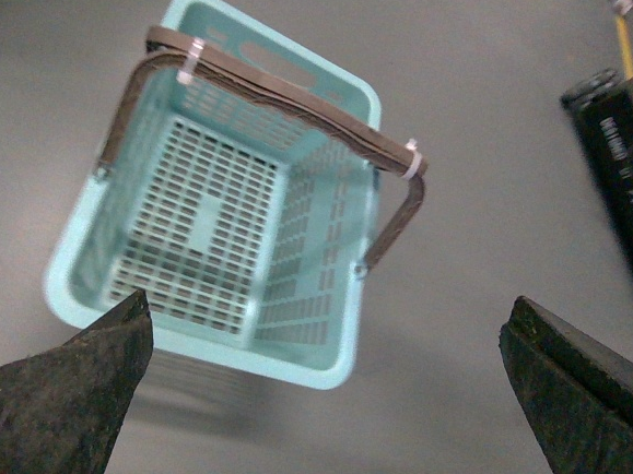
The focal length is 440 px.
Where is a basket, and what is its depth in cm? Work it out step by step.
Location: (348, 344)
Edges: (104, 144), (377, 261)
Apparent size = sqrt((377 - 104)^2 + (261 - 144)^2) = 297 px
Physical size: about 28.0 cm
Depth = focal length * physical size / apparent size = 440 * 28.0 / 297 = 41.5 cm
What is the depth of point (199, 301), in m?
0.562
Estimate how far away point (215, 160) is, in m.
0.633
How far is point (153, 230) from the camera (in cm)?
56.0
